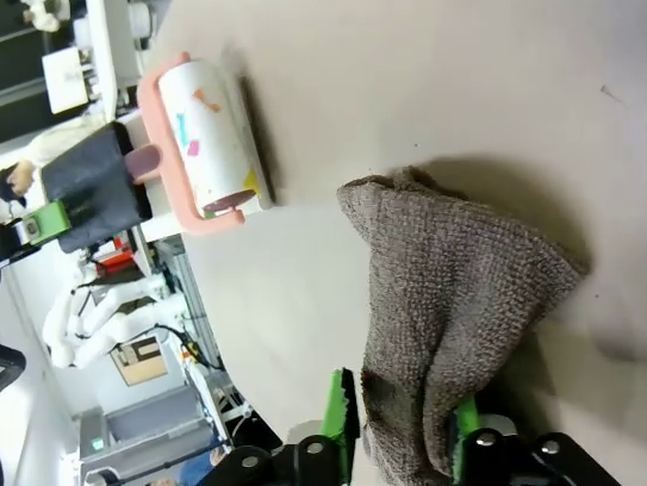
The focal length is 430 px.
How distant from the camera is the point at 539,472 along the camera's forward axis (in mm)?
82

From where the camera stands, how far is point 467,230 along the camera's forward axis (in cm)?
11.8

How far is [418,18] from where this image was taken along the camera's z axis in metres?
0.147

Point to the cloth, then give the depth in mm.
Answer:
[461, 292], 122 mm

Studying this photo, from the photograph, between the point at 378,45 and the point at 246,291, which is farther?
the point at 246,291

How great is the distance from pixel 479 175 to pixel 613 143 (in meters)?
0.054

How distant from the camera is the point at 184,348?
7.545 feet

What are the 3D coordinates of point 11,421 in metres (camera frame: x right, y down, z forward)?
(-2.912, 1.618, 3.062)

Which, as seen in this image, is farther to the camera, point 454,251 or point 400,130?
point 400,130

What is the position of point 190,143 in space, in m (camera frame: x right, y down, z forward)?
(-0.085, -0.065, 0.266)

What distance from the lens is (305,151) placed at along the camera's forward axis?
255 mm

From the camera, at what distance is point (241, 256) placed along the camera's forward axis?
0.439 metres

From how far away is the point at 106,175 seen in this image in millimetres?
284

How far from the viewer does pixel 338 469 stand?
8.9 cm

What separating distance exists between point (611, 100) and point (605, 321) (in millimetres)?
67

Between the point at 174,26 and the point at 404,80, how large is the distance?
35.8 cm

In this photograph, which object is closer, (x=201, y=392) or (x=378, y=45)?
(x=378, y=45)

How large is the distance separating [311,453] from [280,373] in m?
0.370
